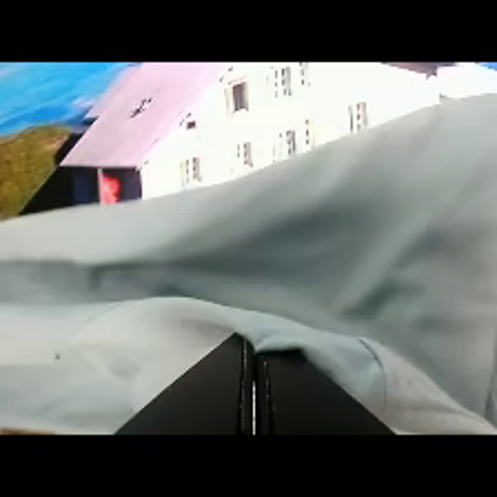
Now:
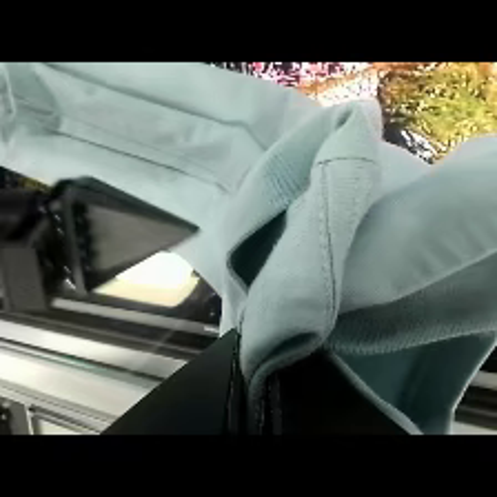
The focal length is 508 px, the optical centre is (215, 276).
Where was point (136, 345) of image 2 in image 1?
out of view
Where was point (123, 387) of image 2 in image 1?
out of view
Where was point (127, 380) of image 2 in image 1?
out of view
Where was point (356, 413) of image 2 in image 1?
on the gripper
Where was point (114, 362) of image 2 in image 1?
out of view
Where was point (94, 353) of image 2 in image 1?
out of view
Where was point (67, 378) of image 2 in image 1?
out of view
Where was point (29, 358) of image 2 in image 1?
out of view
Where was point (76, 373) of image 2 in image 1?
out of view
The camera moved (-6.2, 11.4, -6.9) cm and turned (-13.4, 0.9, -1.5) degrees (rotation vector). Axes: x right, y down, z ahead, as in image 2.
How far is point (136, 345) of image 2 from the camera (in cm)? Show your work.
Match in image 1: out of view, so can't triangulate
Depth ≈ 54.1 cm
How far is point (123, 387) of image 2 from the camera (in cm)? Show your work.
Match in image 1: out of view, so can't triangulate
Depth ≈ 56.2 cm
